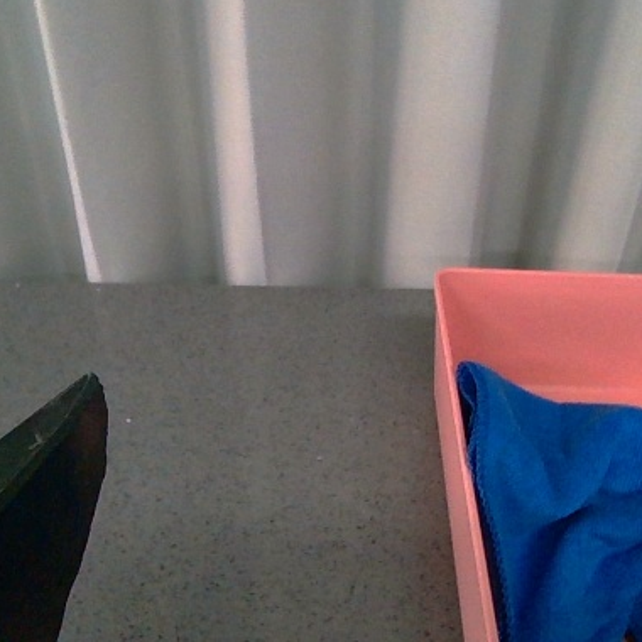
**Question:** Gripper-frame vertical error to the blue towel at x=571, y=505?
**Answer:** The TCP, moving up or down in the gripper's own frame to center on the blue towel at x=571, y=505, needs to go 8.9 inches down.

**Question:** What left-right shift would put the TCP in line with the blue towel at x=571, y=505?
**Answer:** For the blue towel at x=571, y=505: 4.9 inches to the right.

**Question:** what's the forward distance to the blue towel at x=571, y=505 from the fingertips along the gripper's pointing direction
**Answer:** The blue towel at x=571, y=505: 6.3 inches.

